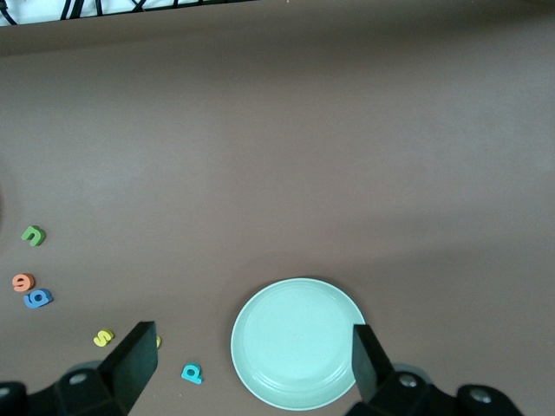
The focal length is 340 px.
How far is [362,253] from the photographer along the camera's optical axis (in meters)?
0.496

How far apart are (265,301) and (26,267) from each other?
1.168 ft

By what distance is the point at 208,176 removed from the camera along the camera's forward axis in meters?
0.485

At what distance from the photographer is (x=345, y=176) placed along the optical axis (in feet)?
1.603

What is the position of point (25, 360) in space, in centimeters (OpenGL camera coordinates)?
(-38.1, -22.8, -49.9)

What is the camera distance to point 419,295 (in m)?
0.503

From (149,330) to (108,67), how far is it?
457mm

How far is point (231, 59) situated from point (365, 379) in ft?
1.501

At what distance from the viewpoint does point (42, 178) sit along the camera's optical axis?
481 millimetres

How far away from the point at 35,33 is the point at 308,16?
38.6cm

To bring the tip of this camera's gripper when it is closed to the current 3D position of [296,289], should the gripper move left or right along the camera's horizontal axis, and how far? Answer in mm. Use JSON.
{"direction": "right", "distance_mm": 35}

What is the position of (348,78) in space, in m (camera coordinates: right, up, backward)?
(0.098, 0.188, -0.479)

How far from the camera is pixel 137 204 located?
486 millimetres

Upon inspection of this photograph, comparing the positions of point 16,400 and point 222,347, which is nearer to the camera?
point 16,400

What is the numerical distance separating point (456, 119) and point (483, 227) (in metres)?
0.166

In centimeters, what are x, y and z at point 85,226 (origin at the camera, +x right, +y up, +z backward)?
(-28.4, -2.5, -48.7)

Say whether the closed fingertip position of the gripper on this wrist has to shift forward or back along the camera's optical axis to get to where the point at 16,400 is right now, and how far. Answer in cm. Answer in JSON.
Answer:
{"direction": "back", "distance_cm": 6.7}

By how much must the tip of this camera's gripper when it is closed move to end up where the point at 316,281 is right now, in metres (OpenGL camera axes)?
(0.063, -0.042, -0.310)

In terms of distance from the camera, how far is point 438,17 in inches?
18.79

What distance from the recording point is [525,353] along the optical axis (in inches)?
20.15

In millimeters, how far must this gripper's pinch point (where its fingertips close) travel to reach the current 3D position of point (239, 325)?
338

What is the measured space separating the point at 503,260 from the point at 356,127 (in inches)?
11.77

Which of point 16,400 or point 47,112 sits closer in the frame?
point 16,400

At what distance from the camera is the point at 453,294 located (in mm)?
503

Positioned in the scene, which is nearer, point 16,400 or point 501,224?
point 16,400
